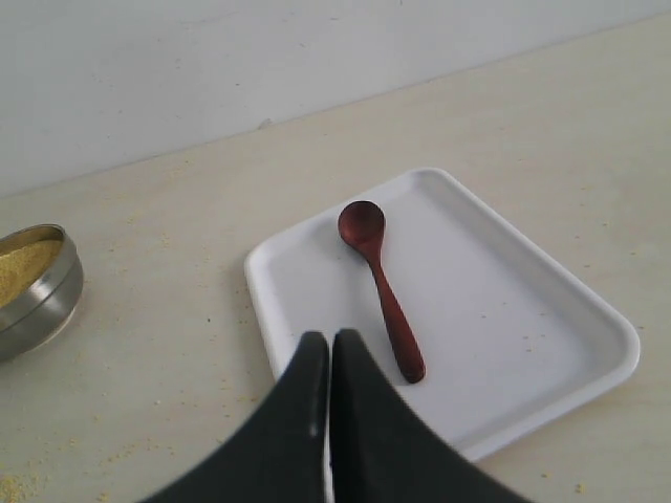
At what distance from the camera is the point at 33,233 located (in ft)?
1.74

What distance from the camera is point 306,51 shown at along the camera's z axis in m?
0.64

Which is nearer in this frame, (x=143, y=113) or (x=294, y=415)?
(x=294, y=415)

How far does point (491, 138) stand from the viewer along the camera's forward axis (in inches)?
19.93

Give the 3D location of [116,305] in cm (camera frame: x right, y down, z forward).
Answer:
(-20.3, 7.1, 48.9)

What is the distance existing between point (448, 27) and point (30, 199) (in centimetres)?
63.7

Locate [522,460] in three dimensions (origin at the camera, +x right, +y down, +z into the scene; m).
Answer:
(0.095, 0.117, 0.263)

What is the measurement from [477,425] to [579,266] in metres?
0.13

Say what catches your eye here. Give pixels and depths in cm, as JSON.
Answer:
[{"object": "tray", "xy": [524, 304], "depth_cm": 33.8}]

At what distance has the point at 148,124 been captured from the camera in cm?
71.8

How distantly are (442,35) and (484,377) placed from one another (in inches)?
17.57

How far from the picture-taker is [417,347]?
330mm

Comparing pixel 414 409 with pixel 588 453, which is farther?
pixel 414 409

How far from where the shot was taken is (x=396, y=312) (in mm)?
353

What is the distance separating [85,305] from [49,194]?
1.139 ft

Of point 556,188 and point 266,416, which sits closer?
point 266,416

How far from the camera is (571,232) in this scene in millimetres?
374

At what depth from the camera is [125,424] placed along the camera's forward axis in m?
0.37
